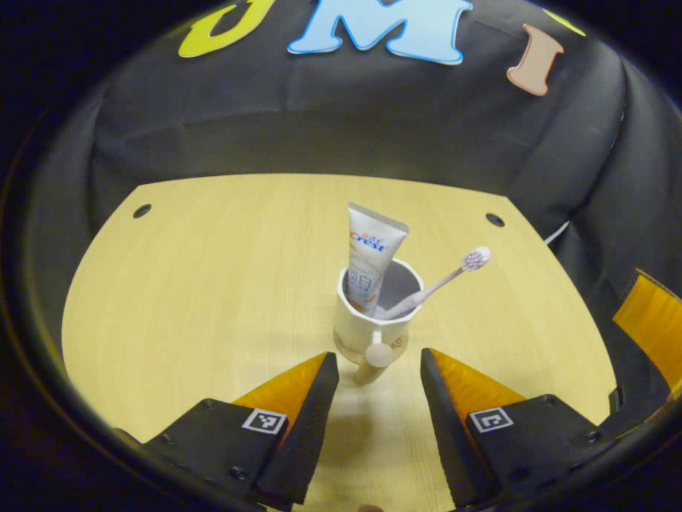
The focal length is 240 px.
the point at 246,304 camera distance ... 272 mm
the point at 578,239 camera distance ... 432 mm
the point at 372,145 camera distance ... 488 mm
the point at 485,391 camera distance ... 77 mm
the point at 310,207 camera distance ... 426 mm
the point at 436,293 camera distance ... 304 mm
